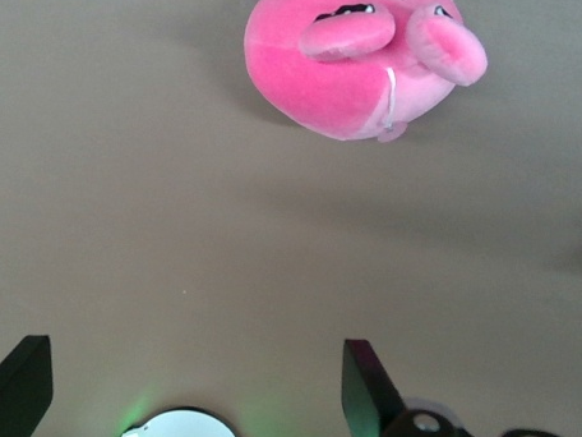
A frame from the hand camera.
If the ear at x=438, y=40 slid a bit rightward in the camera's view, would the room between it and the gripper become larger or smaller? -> larger
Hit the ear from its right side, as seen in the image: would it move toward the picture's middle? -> yes
